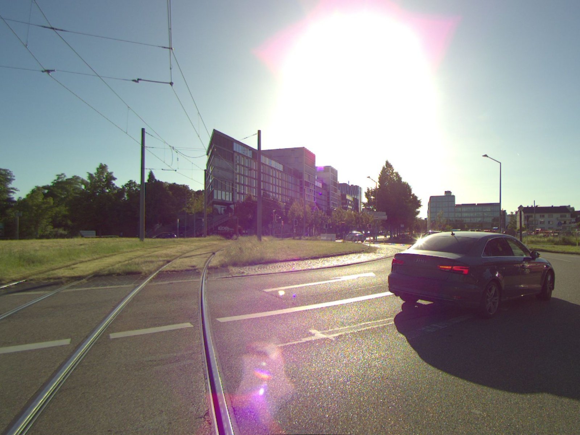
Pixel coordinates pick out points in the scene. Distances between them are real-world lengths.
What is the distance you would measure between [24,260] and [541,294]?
15.8 meters

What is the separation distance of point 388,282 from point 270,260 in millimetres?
8206

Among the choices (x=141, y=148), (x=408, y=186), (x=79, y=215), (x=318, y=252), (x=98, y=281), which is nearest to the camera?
(x=98, y=281)

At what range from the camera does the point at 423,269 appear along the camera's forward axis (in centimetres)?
559

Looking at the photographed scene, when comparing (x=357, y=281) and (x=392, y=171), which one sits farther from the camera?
(x=392, y=171)

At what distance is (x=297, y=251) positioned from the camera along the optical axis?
17.2 m

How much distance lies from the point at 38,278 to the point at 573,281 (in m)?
14.6

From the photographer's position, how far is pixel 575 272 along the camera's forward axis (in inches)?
436

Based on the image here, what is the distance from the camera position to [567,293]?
761 cm

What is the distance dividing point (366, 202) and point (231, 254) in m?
60.5

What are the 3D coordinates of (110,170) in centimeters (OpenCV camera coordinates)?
(-3278, -829, 6746)

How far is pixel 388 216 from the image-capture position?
229 feet

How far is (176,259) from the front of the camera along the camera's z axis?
48.3ft

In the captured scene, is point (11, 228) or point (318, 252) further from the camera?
point (11, 228)

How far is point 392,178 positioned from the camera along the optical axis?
2681 inches

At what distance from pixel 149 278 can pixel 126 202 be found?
6412 cm

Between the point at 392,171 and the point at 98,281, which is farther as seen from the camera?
the point at 392,171

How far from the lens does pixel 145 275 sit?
10.6 metres

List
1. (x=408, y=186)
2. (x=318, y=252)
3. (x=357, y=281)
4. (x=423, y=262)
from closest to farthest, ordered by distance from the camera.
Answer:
(x=423, y=262), (x=357, y=281), (x=318, y=252), (x=408, y=186)

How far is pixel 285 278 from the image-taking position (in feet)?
32.4

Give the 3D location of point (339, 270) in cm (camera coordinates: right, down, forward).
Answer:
(163, 168, 1154)

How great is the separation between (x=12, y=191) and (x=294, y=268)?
93.9 m

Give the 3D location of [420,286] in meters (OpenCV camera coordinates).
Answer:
(2.03, 1.03, 5.41)
